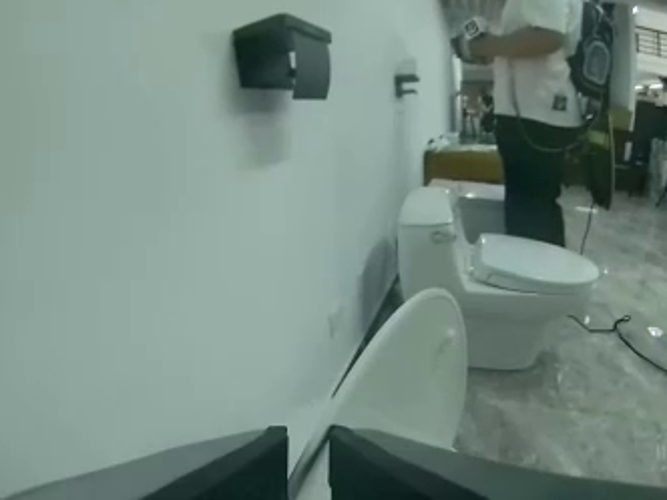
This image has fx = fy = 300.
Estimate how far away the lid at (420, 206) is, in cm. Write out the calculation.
Actual span ≈ 16.2 cm
Opposite edges: (402, 206), (453, 206)
Apparent span = 453 − 402 = 51 px
Depth = focal length × actual span / apparent span = 300 × 16.2 / 51 = 95.3 cm
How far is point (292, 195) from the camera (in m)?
0.641
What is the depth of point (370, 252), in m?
1.184
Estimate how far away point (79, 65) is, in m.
0.241
